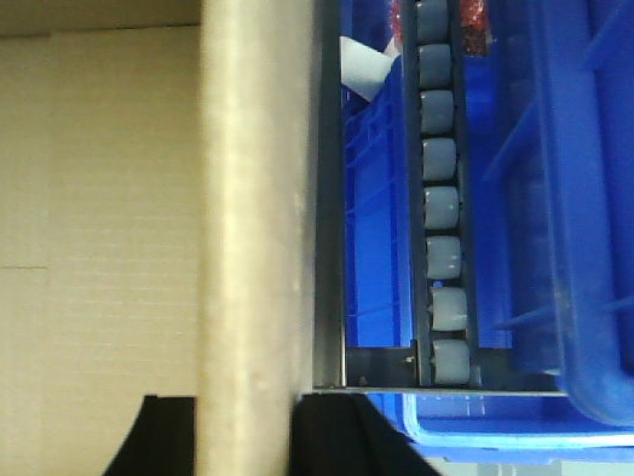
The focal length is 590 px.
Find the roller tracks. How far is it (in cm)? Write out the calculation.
Pixel: (439, 206)
Edge pixels: (409, 195), (467, 192)
Apparent size = √((467 − 409)² + (195 − 192)²) = 58 px
Actual size ≈ 4.0 cm
Depth = focal length × actual size / apparent size = 590 × 4.0 / 58 = 40.7 cm
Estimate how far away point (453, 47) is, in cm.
44.2
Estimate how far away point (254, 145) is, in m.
0.074
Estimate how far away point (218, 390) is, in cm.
7.5
